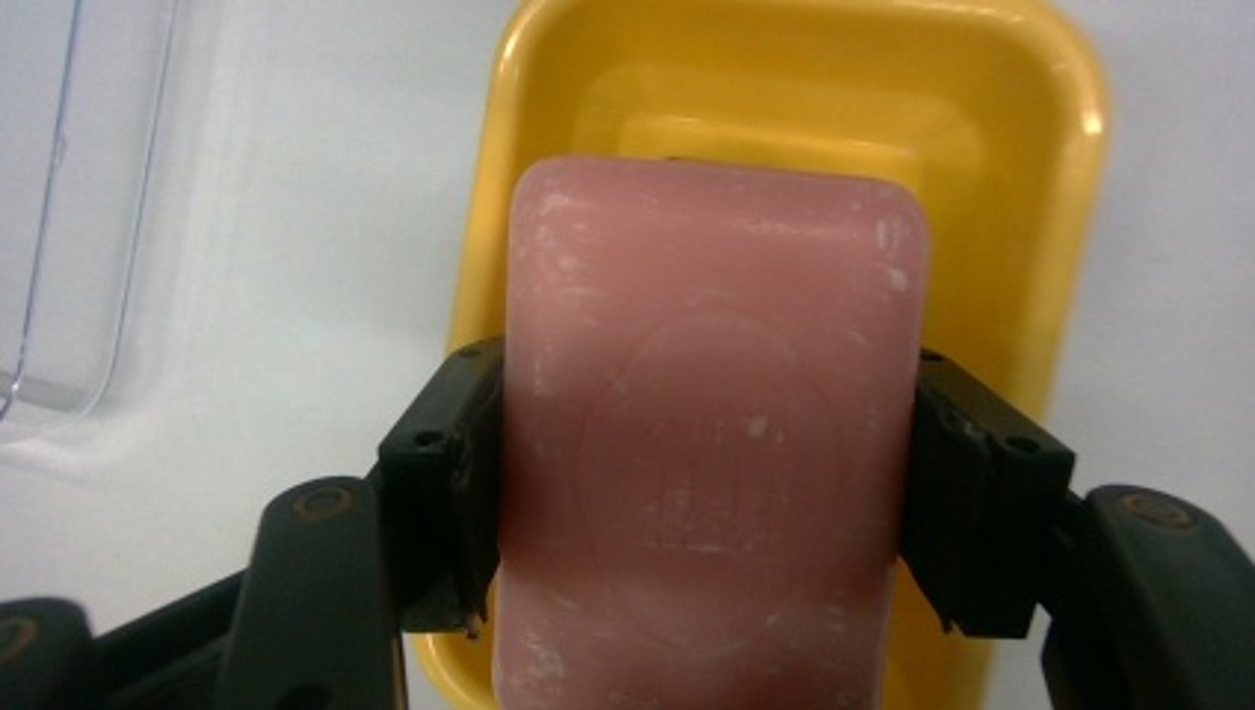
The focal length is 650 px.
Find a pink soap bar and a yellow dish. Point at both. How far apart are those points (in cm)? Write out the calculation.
Pink soap bar: at (717, 303), depth ≈ 6.9 cm
Yellow dish: at (939, 96), depth ≈ 10.6 cm
Difference in the image plane ≈ 5.6 cm
Depth difference = 10.6 − 6.9 = 3.7 cm
Straight-line distance = √(difference in the image plane² + depth difference²) = √(5.6² + 3.7²) = 6.7 cm
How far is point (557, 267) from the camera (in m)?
0.072
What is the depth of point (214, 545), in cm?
15.6
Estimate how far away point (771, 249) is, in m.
0.068
